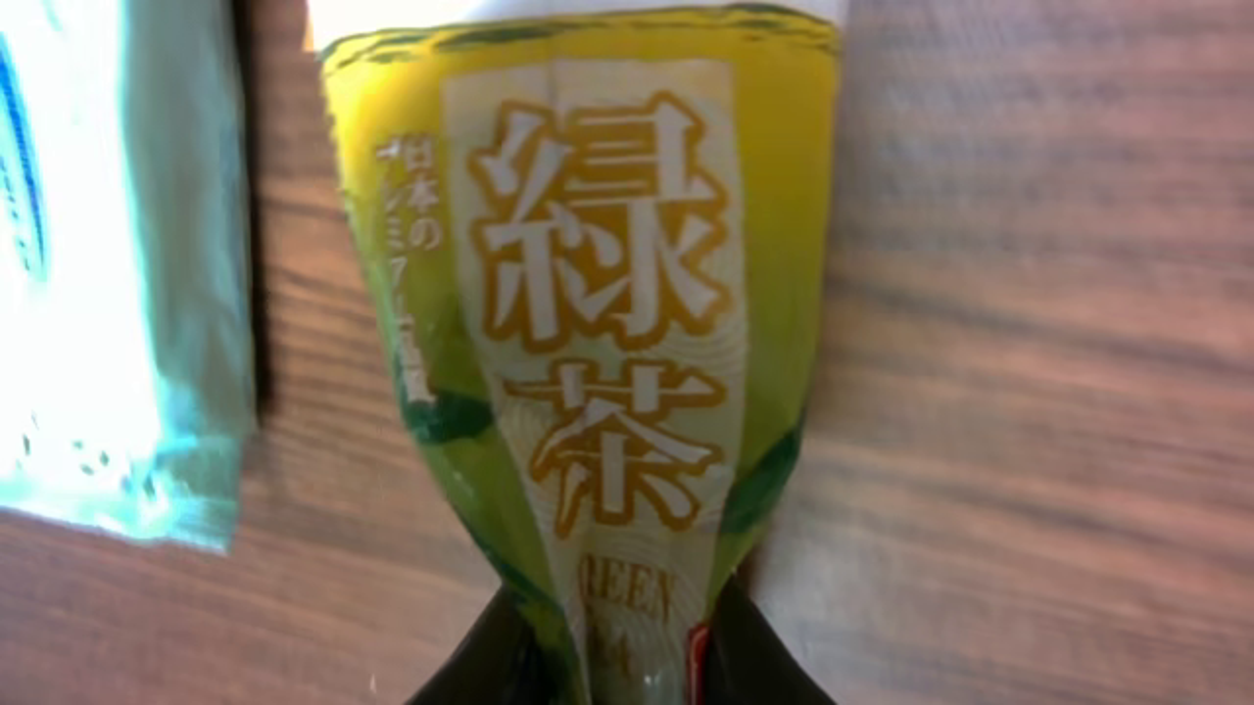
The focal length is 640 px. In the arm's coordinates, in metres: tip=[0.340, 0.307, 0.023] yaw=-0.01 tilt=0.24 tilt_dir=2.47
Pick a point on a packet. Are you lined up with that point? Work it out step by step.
Packet: at (584, 138)
Where the gripper would land: (652, 484)
Error right in the image ≈ -0.001 m
Error up in the image ≈ 0.063 m
Image right, in the arm's axes = (cos(yaw), sin(yaw)) = (cos(-0.01), sin(-0.01)) = (1.000, -0.010)
Image up, in the arm's axes = (-sin(yaw), cos(yaw)) = (0.010, 1.000)
Move = error right · image right + error up · image up = -0.001 · (1.000, -0.010) + 0.063 · (0.010, 1.000) = (0.000, 0.063) m
Target = tip + move = (0.340, 0.307) + (0.000, 0.063) = (0.340, 0.370) m
Distance to move = √(0.000² + 0.063²) = 0.063 m
Lined up (within 0.02 m)? 0.063 ≥ 0.02, so no
